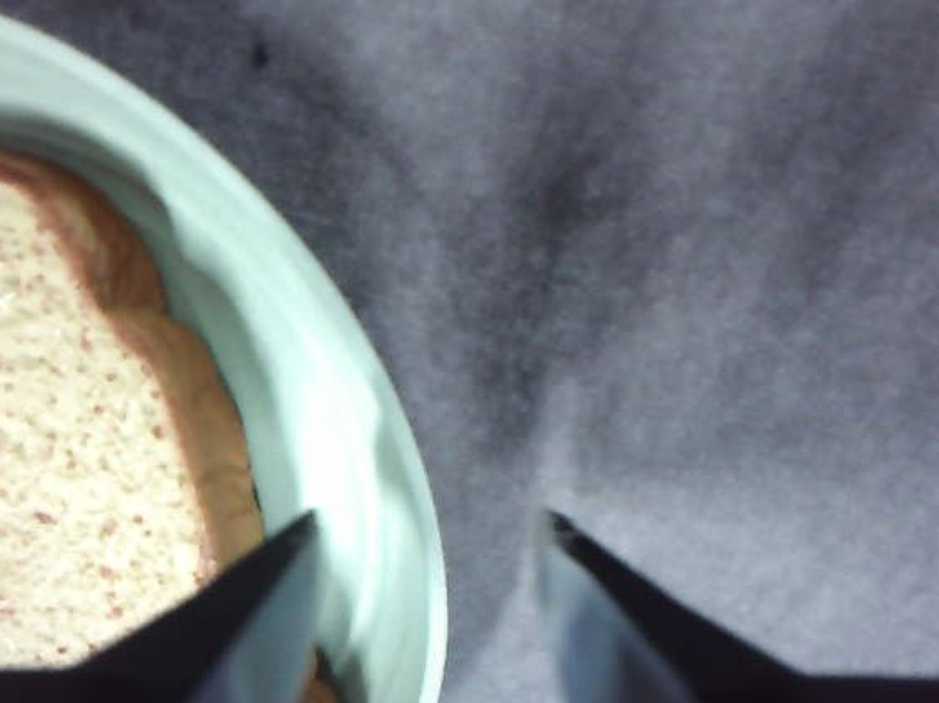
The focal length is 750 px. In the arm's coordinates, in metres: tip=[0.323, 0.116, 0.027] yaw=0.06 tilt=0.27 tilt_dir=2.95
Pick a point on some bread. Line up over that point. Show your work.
Bread: at (19, 436)
Spot straight below the gripper: (431, 528)
Error right in the picture ~ -0.083 m
Error up in the picture ~ 0.010 m
Picture right, in the arm's axes = (cos(yaw), sin(yaw)) = (cos(0.06), sin(0.06)) = (0.998, 0.060)
Picture up, in the arm's axes = (-sin(yaw), cos(yaw)) = (-0.060, 0.998)
Move = error right * picture right + error up * picture up = -0.083 * (0.998, 0.060) + 0.010 * (-0.060, 0.998) = (-0.083, 0.005) m
Target = tip + move = (0.323, 0.116) + (-0.083, 0.005) = (0.240, 0.121) m
Length of the move = sqrt((-0.083)**2 + 0.005**2) = 0.083 m
Lined up before the move (within 0.02 m)? 0.083 >= 0.02, so no
